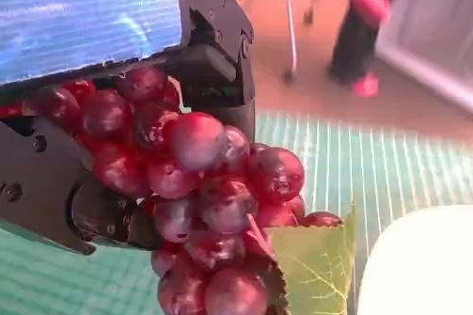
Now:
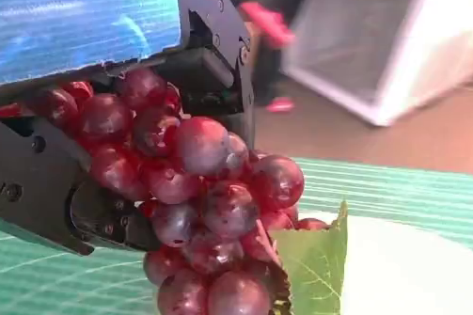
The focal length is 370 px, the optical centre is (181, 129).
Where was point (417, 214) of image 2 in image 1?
out of view
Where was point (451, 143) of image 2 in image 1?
out of view
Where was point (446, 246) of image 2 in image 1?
out of view
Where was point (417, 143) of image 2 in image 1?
out of view
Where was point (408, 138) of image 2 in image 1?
out of view
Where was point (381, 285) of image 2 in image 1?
out of view
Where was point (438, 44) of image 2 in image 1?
out of view
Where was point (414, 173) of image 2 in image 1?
out of view
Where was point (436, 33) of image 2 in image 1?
out of view
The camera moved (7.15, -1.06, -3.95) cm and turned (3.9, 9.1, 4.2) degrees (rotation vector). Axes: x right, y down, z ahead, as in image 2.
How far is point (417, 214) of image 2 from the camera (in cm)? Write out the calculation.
Match in image 1: out of view, so can't triangulate
Depth: about 34.6 cm
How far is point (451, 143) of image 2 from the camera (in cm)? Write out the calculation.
Match in image 1: out of view, so can't triangulate
Depth: about 165.3 cm
